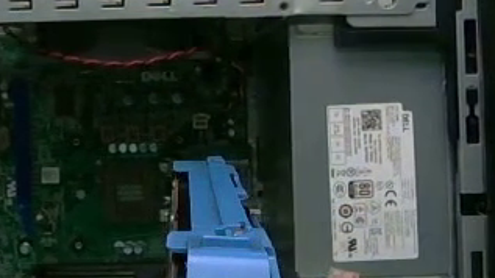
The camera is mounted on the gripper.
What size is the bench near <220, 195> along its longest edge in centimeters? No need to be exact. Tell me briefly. No bench in view, so I can't say.
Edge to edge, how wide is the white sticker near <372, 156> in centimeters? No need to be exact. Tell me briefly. It's about 4 cm across.
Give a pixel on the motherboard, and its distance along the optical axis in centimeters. <91, 156>, 45 cm
